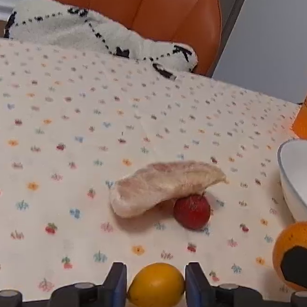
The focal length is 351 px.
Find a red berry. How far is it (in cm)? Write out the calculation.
Position in the image: (192, 211)
Edge pixels: (172, 212), (211, 212)
Span in pixels = 211 - 172 = 39 px
Actual span: about 2.5 cm
Depth = focal length * actual span / span in pixels = 351 * 2.5 / 39 = 22.5 cm
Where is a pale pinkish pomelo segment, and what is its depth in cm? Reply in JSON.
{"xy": [161, 187], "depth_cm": 21.8}
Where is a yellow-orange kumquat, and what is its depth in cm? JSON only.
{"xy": [155, 291], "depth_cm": 14.6}
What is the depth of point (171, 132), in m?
0.334
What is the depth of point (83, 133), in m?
0.281
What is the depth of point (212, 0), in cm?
80.5
